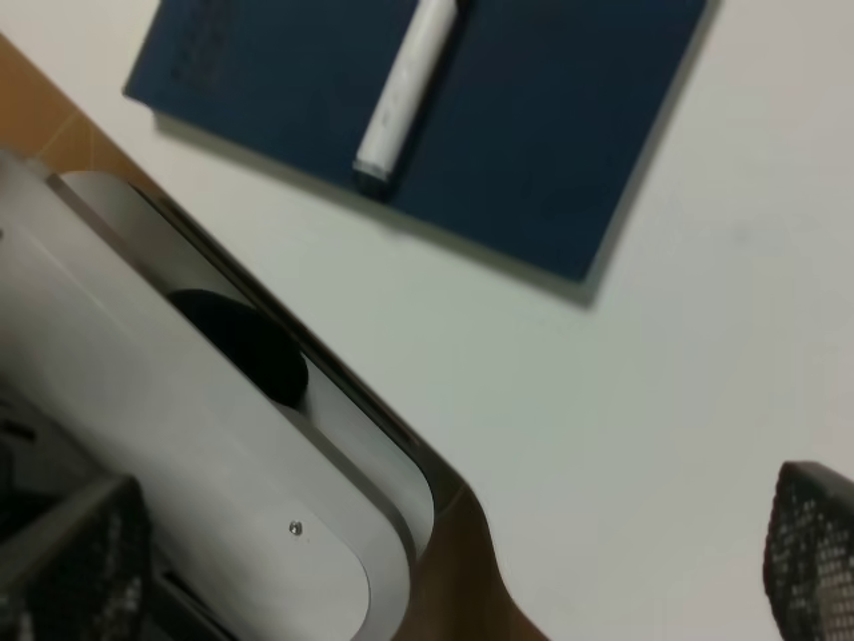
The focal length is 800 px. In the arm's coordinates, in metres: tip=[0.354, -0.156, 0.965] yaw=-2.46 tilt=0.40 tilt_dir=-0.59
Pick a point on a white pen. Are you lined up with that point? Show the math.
White pen: at (380, 159)
Spot straight below the gripper: (499, 391)
Gap right in the picture ~ -0.046 m
Gap up in the picture ~ 0.095 m
Picture right, in the arm's axes = (cos(yaw), sin(yaw)) = (cos(-2.46), sin(-2.46)) = (-0.777, -0.630)
Picture up, in the arm's axes = (-sin(yaw), cos(yaw)) = (0.630, -0.777)
Move = gap right * picture right + gap up * picture up = -0.046 * (-0.777, -0.630) + 0.095 * (0.630, -0.777) = (0.096, -0.045) m
Target = tip + move = (0.354, -0.156) + (0.096, -0.045) = (0.450, -0.201) m
Length of the move = sqrt(0.096**2 + (-0.045)**2) = 0.106 m
Lined up (within 0.02 m)? 0.106 >= 0.02, so no
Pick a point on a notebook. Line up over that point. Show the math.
Notebook: at (550, 87)
Spot straight below the gripper: (499, 391)
Gap right in the picture ~ 0.021 m
Gap up in the picture ~ 0.126 m
Picture right, in the arm's axes = (cos(yaw), sin(yaw)) = (cos(-2.46), sin(-2.46)) = (-0.777, -0.630)
Picture up, in the arm's axes = (-sin(yaw), cos(yaw)) = (0.630, -0.777)
Move = gap right * picture right + gap up * picture up = 0.021 * (-0.777, -0.630) + 0.126 * (0.630, -0.777) = (0.063, -0.111) m
Target = tip + move = (0.354, -0.156) + (0.063, -0.111) = (0.417, -0.267) m
Length of the move = sqrt(0.063**2 + (-0.111)**2) = 0.128 m
Lined up before moving (within 0.02 m)? 0.128 >= 0.02, so no
